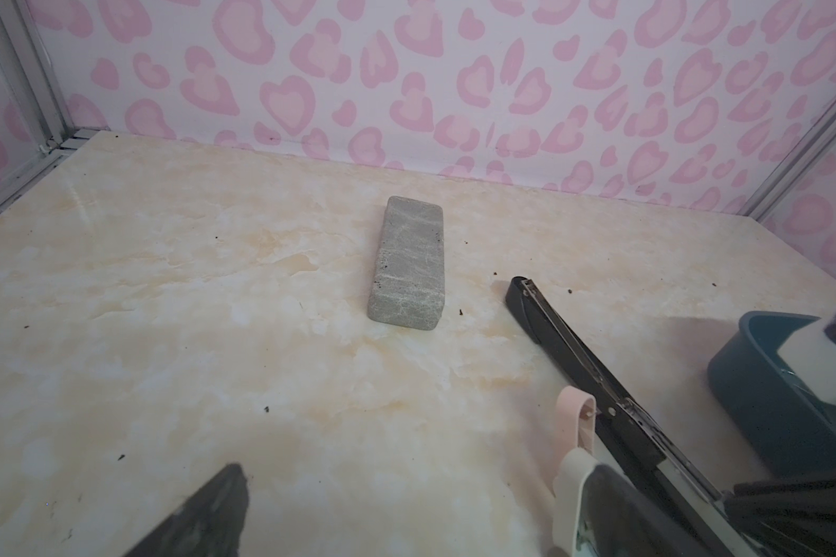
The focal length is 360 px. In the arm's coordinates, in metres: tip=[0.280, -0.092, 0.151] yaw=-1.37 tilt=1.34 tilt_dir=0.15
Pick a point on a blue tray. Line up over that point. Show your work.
Blue tray: at (742, 383)
Spot straight below the gripper: below the picture
Offset right in the picture ≈ 0.321 m
Offset up in the picture ≈ 0.143 m
Picture right, in the arm's axes = (cos(yaw), sin(yaw)) = (cos(-1.37), sin(-1.37)) = (0.199, -0.980)
Picture up, in the arm's axes = (-sin(yaw), cos(yaw)) = (0.980, 0.199)
Move = offset right × picture right + offset up × picture up = 0.321 × (0.199, -0.980) + 0.143 × (0.980, 0.199) = (0.204, -0.286) m
New position = tip + move = (0.280, -0.092) + (0.204, -0.286) = (0.484, -0.378) m
Distance to move = √(0.204² + (-0.286)²) = 0.351 m
Lined up before the move (within 0.02 m)? 0.351 ≥ 0.02, so no
